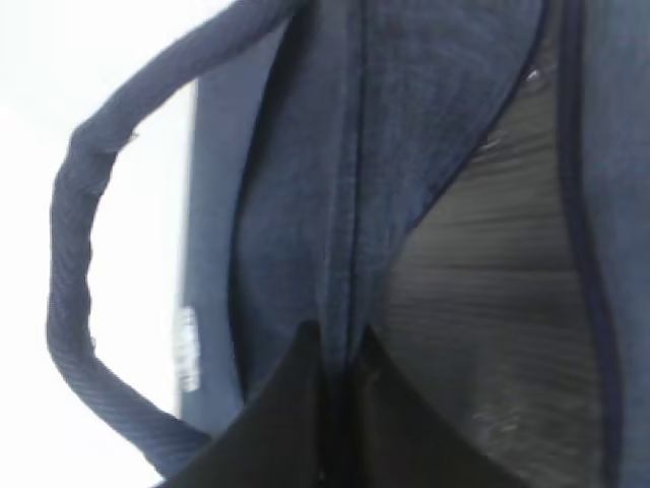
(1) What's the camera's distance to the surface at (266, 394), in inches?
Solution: 3.4 in.
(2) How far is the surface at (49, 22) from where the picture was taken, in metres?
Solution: 0.325 m or so.
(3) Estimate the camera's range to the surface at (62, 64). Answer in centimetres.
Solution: Maybe 32.4 cm.
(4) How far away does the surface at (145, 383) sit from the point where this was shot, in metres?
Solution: It's 0.319 m away.
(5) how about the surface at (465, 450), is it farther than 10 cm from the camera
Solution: no
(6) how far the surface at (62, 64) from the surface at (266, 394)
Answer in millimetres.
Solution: Straight line: 315 mm.
